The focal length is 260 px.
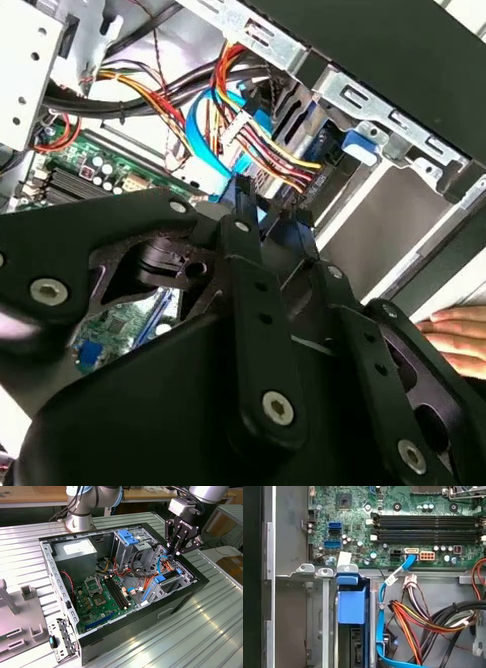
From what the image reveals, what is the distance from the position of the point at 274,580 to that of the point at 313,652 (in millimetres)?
188

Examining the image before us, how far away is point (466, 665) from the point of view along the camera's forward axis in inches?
13.41

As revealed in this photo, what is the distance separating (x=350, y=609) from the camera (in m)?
0.205

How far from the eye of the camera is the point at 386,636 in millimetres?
334

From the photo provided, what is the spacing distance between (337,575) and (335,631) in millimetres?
46

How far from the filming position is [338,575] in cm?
20.9

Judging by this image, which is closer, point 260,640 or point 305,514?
point 260,640

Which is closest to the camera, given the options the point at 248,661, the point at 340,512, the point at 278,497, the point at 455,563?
the point at 248,661

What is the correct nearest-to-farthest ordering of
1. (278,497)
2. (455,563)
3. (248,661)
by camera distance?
(248,661) < (278,497) < (455,563)

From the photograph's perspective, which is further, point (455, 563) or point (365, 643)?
point (455, 563)

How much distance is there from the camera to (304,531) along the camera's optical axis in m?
0.343

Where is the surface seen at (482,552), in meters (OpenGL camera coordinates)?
(0.156, 0.032, -0.333)

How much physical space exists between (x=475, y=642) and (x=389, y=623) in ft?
0.374

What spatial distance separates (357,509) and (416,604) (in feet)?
0.491

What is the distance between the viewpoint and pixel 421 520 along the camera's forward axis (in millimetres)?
338

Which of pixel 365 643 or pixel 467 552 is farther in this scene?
pixel 467 552

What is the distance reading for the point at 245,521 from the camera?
0.652 feet

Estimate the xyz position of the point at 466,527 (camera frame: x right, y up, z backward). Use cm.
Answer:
(13.2, 6.4, -33.1)

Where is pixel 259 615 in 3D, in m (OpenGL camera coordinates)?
(-0.079, -0.029, -0.195)

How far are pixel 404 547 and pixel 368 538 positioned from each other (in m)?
0.050

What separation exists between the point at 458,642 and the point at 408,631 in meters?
0.106

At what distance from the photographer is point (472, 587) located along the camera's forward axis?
12.70 inches

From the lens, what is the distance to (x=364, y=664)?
205 mm
